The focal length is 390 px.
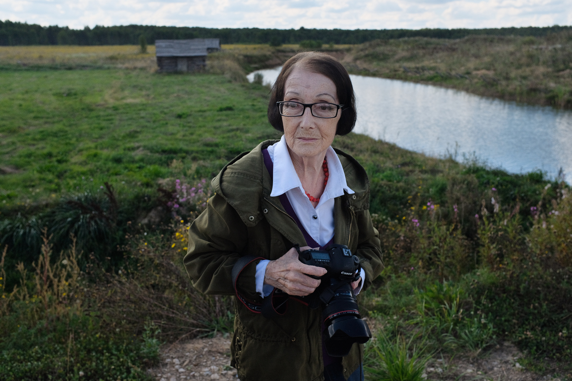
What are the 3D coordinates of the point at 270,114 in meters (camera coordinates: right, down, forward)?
(-0.07, -0.36, 1.83)

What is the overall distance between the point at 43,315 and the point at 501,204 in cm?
676

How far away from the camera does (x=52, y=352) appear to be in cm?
287

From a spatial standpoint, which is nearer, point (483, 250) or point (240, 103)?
point (483, 250)

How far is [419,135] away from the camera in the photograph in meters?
13.2

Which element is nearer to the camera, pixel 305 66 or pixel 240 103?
pixel 305 66

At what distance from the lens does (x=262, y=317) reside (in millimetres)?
1563

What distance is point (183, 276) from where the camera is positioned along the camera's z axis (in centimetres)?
375

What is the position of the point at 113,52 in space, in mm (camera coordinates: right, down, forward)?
(-25481, -20368, 57375)

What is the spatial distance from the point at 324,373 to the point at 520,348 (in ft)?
7.43

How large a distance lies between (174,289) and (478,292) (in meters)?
2.94

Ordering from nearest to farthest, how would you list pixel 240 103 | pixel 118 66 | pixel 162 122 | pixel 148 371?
pixel 148 371 → pixel 162 122 → pixel 240 103 → pixel 118 66

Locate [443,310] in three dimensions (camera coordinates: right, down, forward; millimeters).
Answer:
(1373, 1044, 3391)

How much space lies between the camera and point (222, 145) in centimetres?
984

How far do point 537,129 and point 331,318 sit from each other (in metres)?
14.9

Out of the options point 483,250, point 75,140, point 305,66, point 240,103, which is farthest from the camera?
point 240,103

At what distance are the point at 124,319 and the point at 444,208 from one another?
5139 mm

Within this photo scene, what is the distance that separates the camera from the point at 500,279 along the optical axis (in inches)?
143

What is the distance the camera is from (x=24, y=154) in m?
8.94

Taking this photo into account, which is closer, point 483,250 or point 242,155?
point 242,155

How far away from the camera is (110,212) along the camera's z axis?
5902 millimetres

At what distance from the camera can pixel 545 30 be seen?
73375mm

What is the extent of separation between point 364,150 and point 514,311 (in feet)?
24.1
